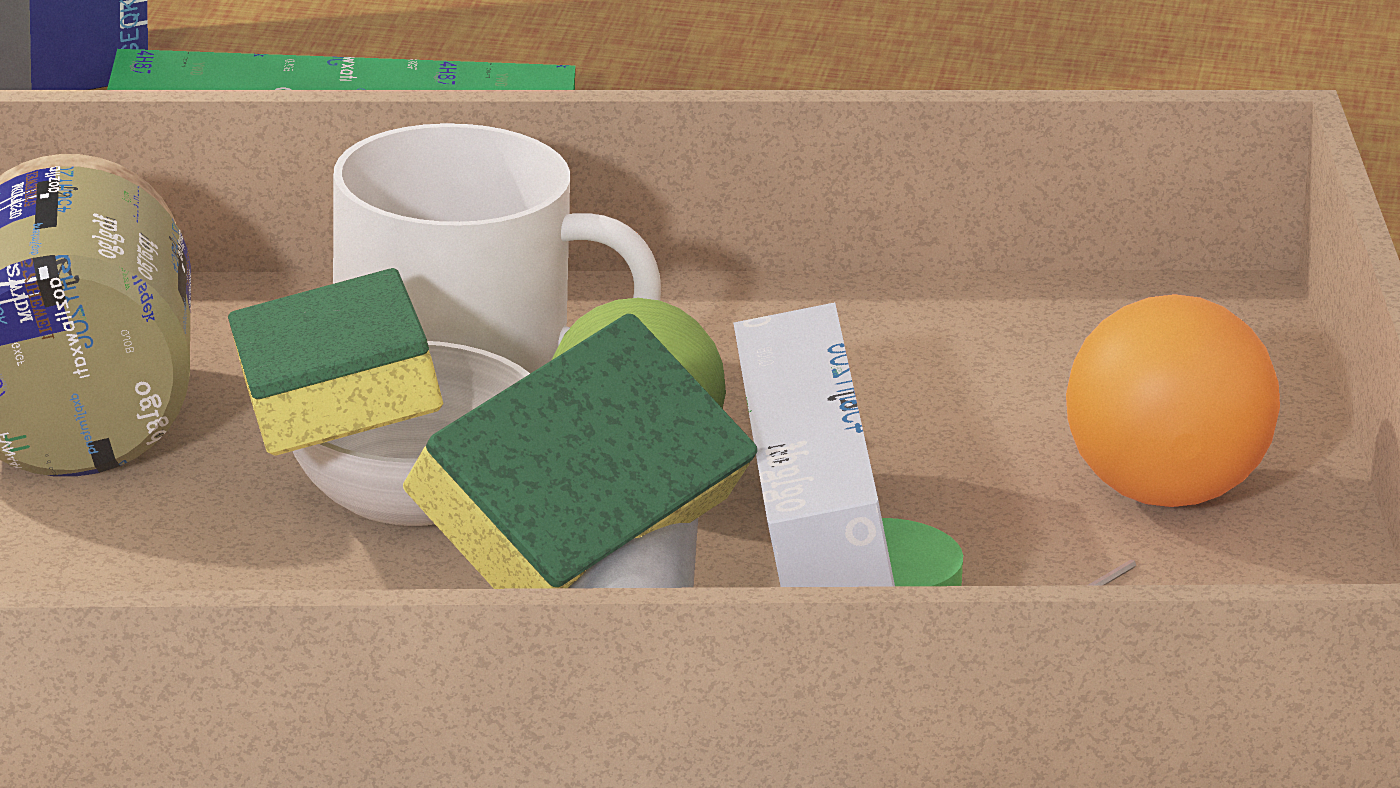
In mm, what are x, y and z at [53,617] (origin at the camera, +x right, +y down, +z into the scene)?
(-209, 72, 2018)

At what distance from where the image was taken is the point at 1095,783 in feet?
6.801

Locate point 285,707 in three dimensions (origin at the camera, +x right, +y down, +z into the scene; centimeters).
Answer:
(-13.6, 10.2, 203.9)

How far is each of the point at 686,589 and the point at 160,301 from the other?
0.901ft

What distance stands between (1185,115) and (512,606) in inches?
18.74

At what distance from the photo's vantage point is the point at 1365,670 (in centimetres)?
206.0

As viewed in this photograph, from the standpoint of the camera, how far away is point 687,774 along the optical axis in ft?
6.762

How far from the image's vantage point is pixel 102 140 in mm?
2369

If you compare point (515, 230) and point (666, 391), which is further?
point (515, 230)

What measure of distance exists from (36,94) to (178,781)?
40.5 centimetres

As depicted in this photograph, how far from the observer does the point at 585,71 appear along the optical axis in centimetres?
258.0

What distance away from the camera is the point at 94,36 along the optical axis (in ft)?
8.327

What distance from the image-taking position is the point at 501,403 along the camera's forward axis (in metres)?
2.096

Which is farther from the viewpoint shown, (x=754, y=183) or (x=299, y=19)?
(x=299, y=19)

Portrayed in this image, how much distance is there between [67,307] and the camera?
2.209 meters

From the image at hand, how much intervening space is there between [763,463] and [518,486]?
0.093m

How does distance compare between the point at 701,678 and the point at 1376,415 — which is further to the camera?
the point at 1376,415
